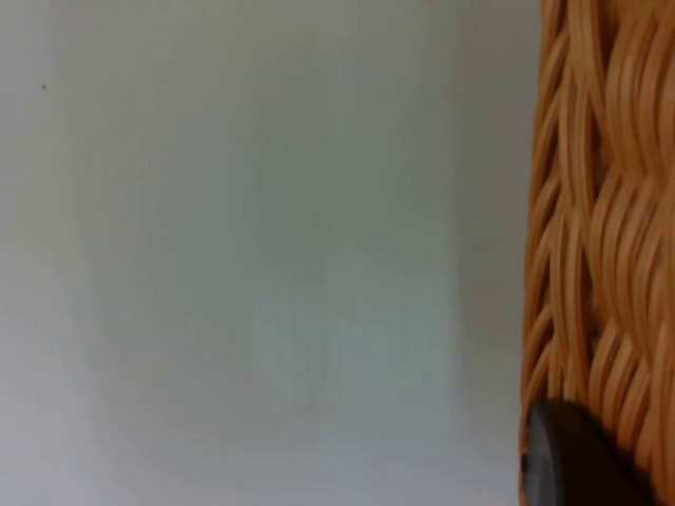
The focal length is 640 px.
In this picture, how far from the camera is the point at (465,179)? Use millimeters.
~268 mm.
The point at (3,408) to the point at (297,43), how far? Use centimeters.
~16.0 cm.
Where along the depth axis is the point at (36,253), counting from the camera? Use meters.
~0.212 m.
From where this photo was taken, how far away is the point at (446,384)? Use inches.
~10.9 in.
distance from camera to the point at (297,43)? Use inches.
~9.2 in.
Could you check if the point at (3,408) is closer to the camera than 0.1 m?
No.
